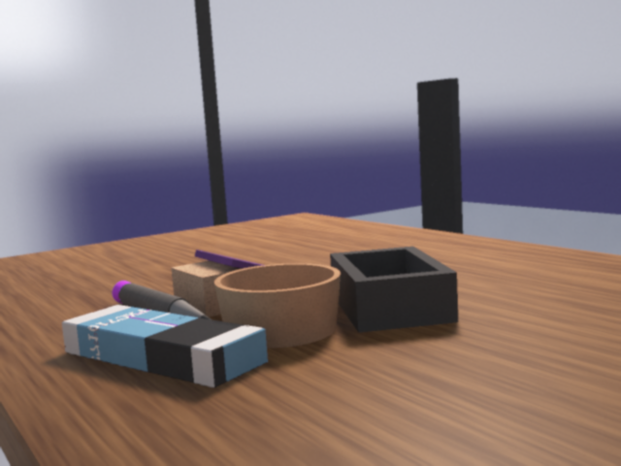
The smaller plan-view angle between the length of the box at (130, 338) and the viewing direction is 53 degrees.
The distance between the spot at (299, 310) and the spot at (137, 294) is 160 millimetres.
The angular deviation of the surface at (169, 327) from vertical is 90 degrees.
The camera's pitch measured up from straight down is 81 degrees.
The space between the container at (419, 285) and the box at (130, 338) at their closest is 71 millimetres.
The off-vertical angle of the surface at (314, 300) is 7 degrees.
